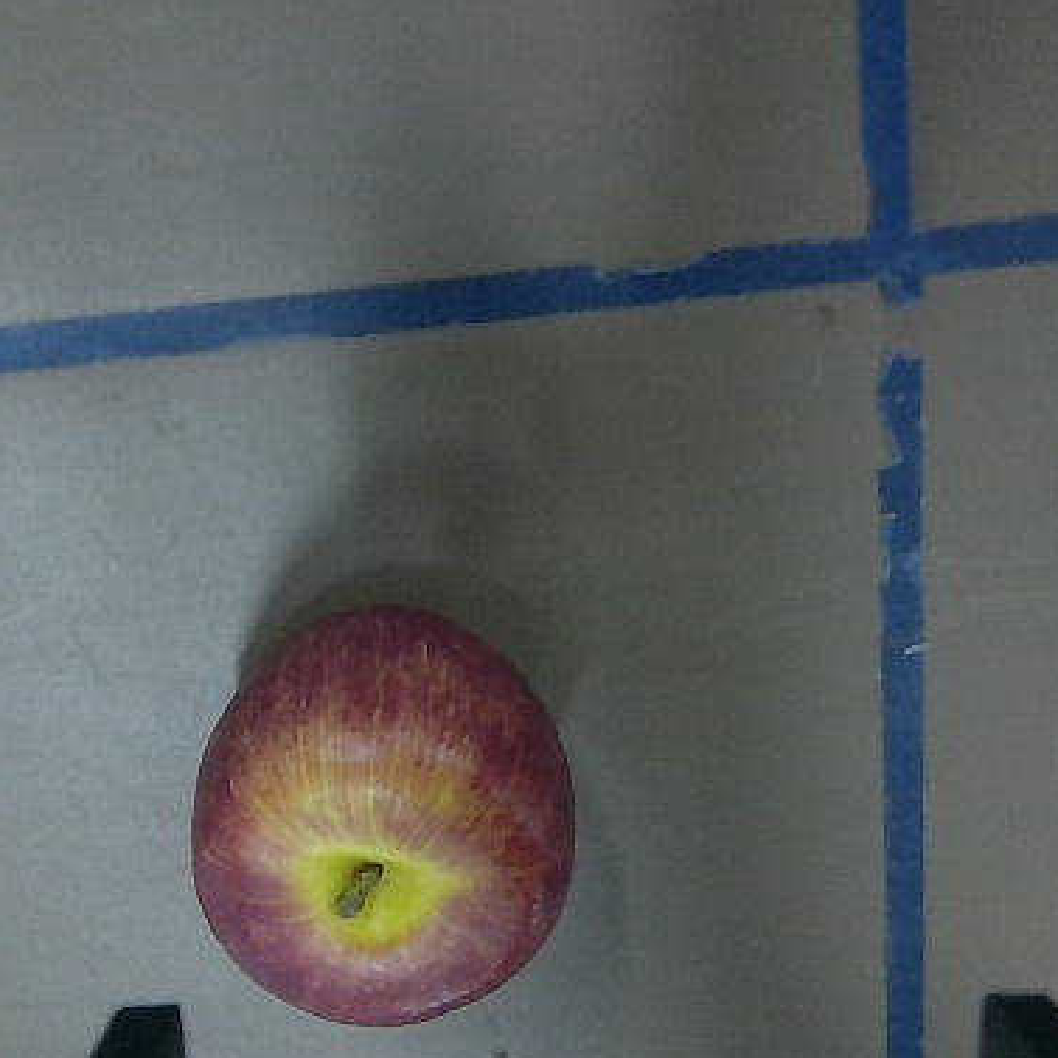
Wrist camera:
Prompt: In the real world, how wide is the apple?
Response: 7.5 cm

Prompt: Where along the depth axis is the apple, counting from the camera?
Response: 24.5 cm.

